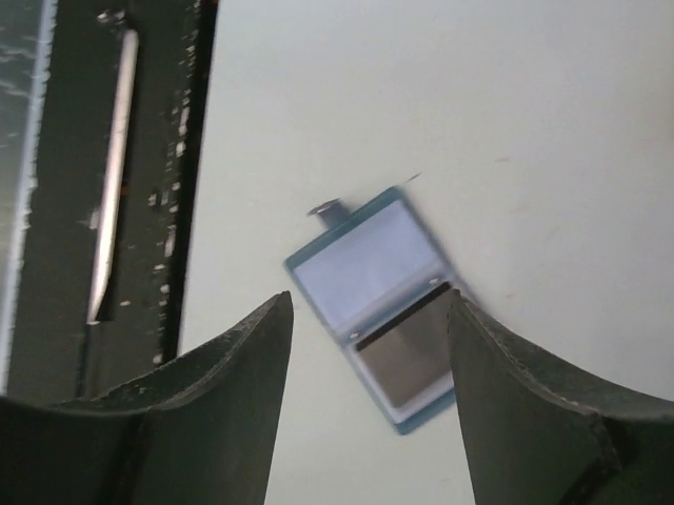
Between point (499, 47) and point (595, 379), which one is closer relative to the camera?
point (595, 379)

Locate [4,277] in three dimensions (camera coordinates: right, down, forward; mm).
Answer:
(-260, 20, 376)

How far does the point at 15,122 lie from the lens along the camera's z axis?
15.12 inches

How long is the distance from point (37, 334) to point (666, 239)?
48.7cm

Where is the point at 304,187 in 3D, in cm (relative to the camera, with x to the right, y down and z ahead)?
(-2.4, -5.0, 35.7)

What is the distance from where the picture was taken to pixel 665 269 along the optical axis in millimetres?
319

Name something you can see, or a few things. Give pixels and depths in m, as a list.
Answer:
- dark grey panel (402, 358): 0.325 m

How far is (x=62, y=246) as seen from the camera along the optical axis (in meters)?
0.371

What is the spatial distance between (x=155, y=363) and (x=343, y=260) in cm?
16.6

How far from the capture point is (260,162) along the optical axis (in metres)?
0.363

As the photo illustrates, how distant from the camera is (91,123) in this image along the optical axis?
37.6 cm

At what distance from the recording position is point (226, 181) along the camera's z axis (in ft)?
1.198

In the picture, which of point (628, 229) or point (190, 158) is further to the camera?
point (190, 158)

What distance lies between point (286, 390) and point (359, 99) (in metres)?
0.232

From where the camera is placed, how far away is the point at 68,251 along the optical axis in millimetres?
370

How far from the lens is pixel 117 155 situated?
14.73 inches

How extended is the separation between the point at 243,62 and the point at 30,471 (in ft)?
1.225

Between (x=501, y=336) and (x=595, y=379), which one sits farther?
(x=501, y=336)
